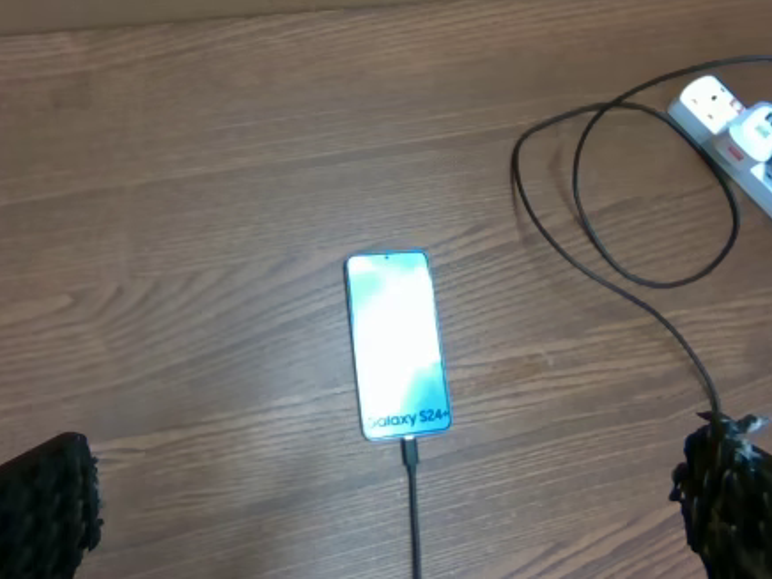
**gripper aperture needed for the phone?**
3.0 inches.

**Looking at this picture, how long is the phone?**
6.2 inches.

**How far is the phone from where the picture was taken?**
19.4 inches.

